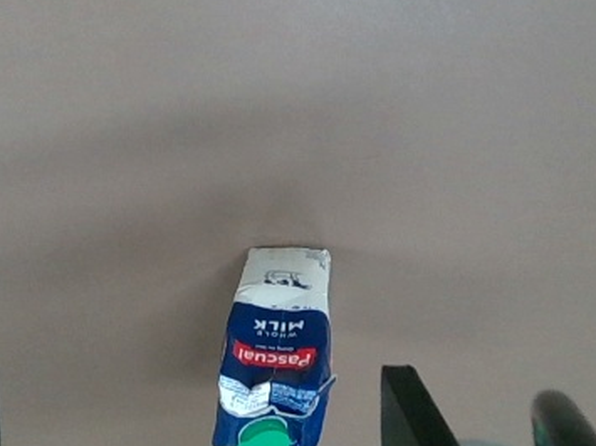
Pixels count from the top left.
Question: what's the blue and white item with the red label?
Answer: a carton of Pascual whole milk

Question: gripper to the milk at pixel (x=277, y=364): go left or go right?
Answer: right

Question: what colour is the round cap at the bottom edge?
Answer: green

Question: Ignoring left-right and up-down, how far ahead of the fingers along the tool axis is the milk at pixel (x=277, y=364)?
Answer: 25.2 centimetres

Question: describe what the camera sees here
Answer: A carton with printed labels lies on a plain, mostly empty surface, with its text upside down to the camera. Dark gripper fingers poke in at the bottom right. Soft shadows fall across the surface.

